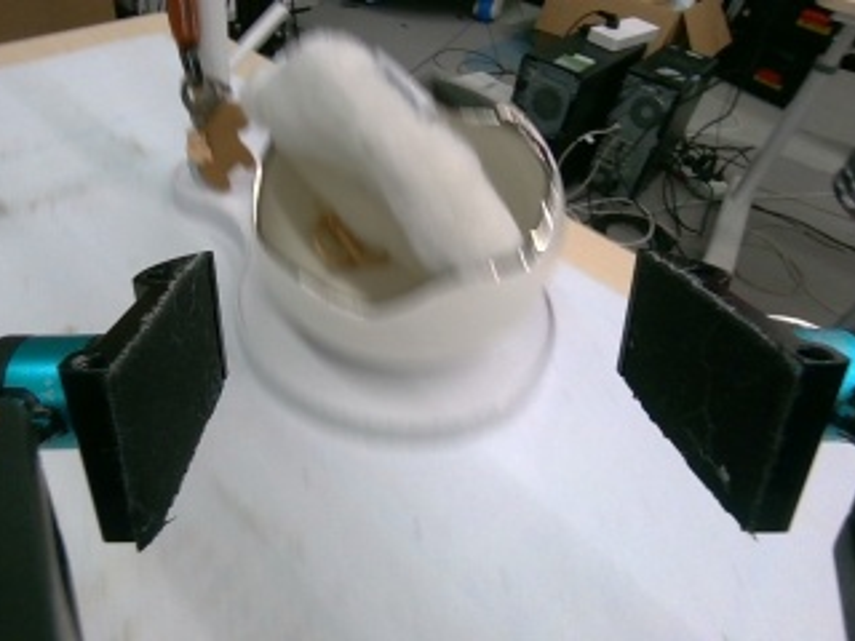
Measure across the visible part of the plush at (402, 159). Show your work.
True size ≈ 10.3 cm
Opposite edges: (281, 63), (515, 249)
Size in the image = sqrt((515 - 281)^2 + (249 - 63)^2) = 299 px
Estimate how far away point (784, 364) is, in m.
0.07
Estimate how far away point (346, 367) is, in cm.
26.6
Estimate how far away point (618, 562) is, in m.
0.23
